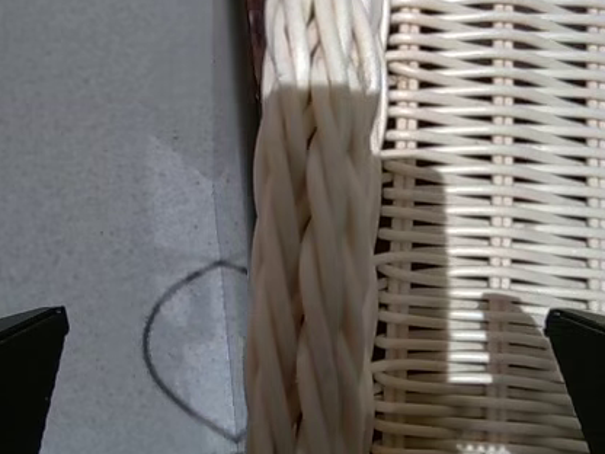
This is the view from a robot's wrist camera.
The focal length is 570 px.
does the camera sit more than 210 millimeters from the spot at pixel <464, 136>
Answer: no
am i right that the spot at pixel <165, 72> is further from camera than the spot at pixel <528, 79>
Answer: yes
Report the depth value at the spot at pixel <601, 389>. (Unit: millimeters) No need to be exact.
Answer: approx. 94 millimeters
I'd like to know the distance between the spot at pixel <464, 136> and the spot at pixel <3, 249>. (Unit: millimeters) No need to be exact.
Answer: approx. 482 millimeters
Where along the depth axis is the spot at pixel <592, 157>, counting from the camera? (Unit: millimeters) No need to be exact.
Answer: approx. 164 millimeters
